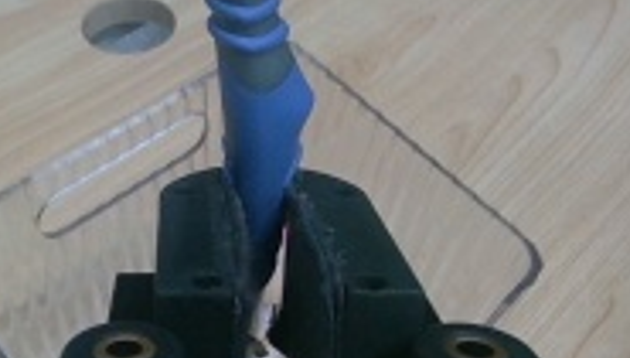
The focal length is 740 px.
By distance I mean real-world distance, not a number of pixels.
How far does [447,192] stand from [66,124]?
0.208m

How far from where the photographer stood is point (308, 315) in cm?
8.8

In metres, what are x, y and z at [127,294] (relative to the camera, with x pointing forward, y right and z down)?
(0.088, -0.023, 0.014)

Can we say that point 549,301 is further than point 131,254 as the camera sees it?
Yes

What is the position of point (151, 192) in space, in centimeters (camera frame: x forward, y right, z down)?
(19.5, -4.4, 0.4)

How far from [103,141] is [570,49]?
0.300 m

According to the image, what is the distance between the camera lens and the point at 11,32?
1.218 feet

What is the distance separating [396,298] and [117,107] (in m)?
0.286

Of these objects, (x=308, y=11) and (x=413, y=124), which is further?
(x=308, y=11)

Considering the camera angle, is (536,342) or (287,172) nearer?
(287,172)

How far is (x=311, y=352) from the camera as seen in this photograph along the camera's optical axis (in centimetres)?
8.6

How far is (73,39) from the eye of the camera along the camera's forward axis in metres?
0.372

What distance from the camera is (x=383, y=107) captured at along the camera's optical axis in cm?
36.1

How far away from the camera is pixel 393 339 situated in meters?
0.081

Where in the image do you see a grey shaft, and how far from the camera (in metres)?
(257,110), 0.093 metres

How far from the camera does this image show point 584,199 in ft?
1.108

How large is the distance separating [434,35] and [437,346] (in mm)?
341

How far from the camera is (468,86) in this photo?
378mm
